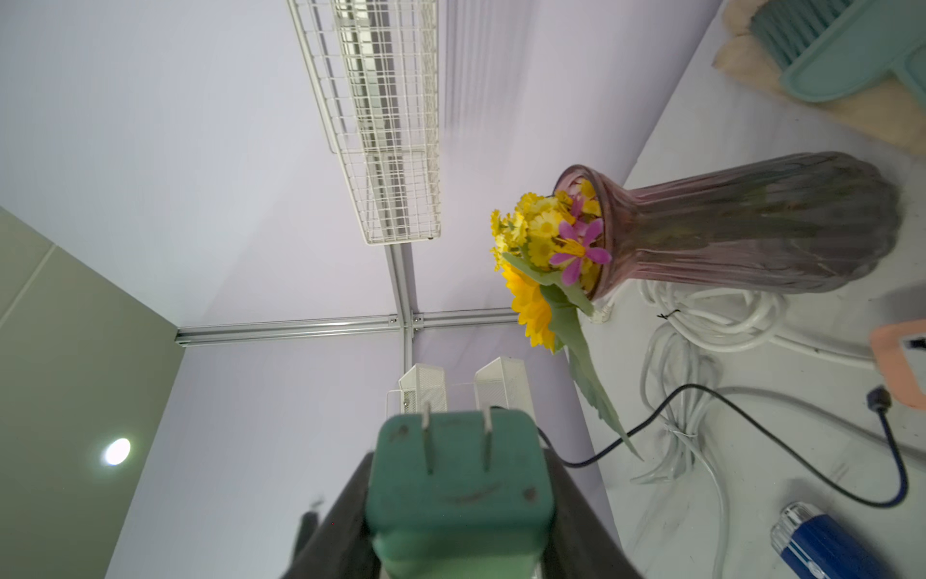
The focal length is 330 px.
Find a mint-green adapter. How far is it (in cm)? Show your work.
Pixel: (461, 493)
Endpoints: (367, 494), (551, 494)
Size in the image = 551 - 367 = 184 px
Physical size: about 3.9 cm
Depth = focal length * physical size / size in the image = 330 * 3.9 / 184 = 7.0 cm
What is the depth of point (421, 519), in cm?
6.5
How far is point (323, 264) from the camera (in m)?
0.655
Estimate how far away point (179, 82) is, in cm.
37.5
